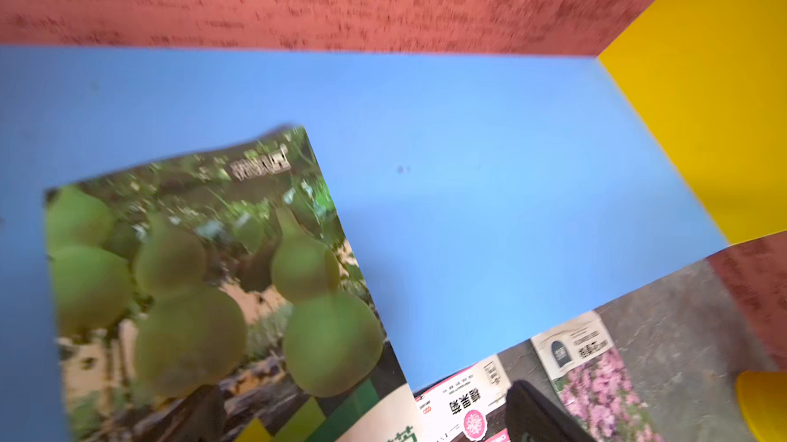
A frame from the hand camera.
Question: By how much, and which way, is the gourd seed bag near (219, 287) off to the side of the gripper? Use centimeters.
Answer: 6.0 cm to the left

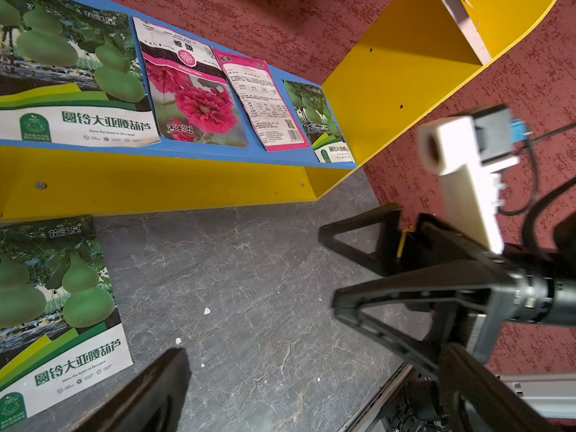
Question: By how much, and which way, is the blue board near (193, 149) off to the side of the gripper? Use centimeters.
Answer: 13.5 cm to the left

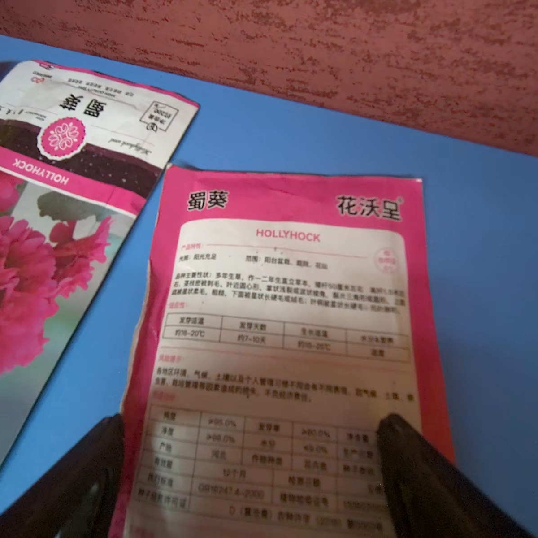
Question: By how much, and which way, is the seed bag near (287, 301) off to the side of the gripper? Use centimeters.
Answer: 1.4 cm to the right

